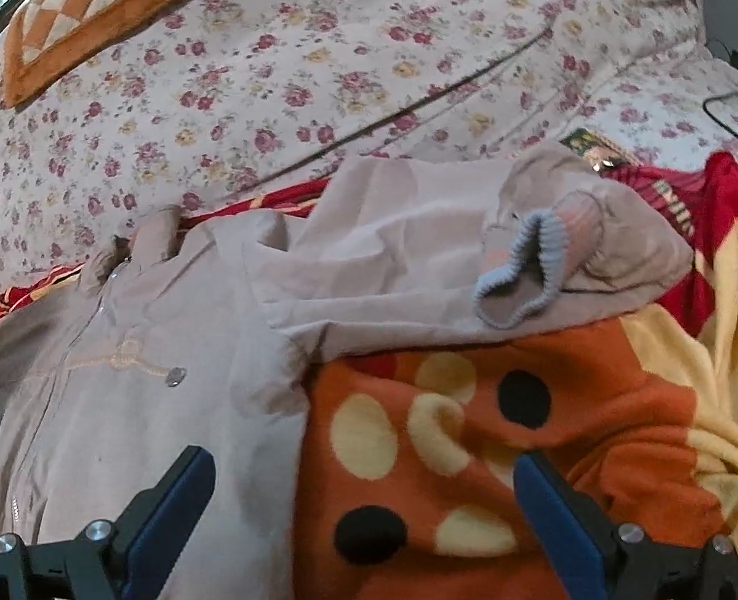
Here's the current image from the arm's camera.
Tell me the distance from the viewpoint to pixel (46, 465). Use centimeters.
16.4cm.
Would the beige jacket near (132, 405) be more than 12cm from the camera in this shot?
yep
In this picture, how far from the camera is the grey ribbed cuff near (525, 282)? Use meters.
Depth: 0.156m.
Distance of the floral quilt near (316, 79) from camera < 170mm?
nope
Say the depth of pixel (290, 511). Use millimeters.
I'd estimate 114mm.
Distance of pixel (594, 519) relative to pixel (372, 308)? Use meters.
It comes to 0.131m.
